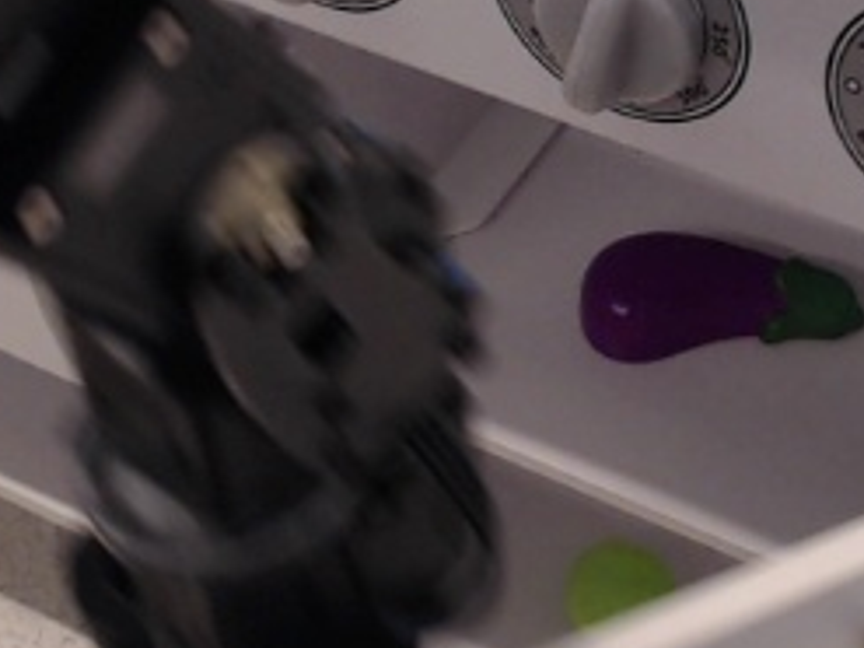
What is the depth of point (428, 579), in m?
0.331
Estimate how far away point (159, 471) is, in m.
0.286
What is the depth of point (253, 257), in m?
0.238
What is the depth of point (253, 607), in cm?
30.3
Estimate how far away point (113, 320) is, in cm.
26.9
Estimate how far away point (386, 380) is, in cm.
27.9
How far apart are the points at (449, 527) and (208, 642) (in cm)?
4.0
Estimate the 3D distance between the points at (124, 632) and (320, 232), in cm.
14.0
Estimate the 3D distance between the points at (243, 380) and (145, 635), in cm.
13.1
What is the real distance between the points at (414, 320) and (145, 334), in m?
0.034
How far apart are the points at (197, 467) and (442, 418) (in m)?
0.042
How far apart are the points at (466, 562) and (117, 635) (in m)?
0.067
